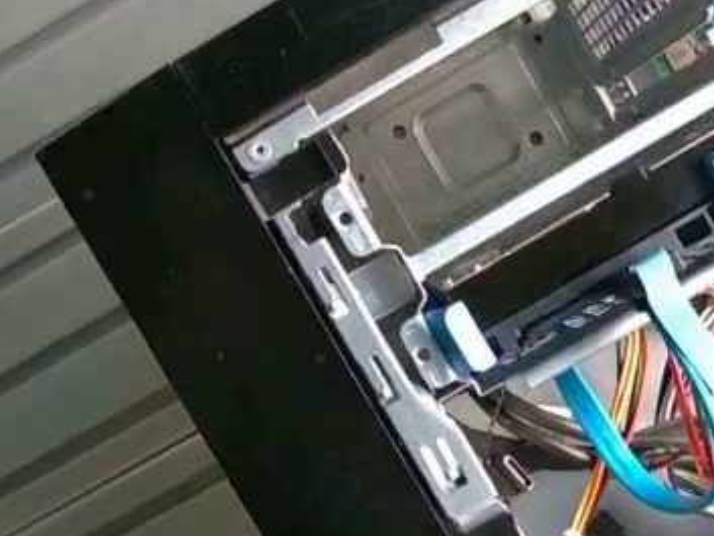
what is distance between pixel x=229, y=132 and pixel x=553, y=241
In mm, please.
approximately 79 millimeters
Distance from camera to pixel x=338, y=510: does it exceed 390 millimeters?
nope
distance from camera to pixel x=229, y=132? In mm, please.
approximately 169 millimeters
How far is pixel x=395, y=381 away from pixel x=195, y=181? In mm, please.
approximately 61 millimeters
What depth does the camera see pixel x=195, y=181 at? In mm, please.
approximately 169 millimeters
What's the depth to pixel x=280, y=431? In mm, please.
approximately 170 millimeters
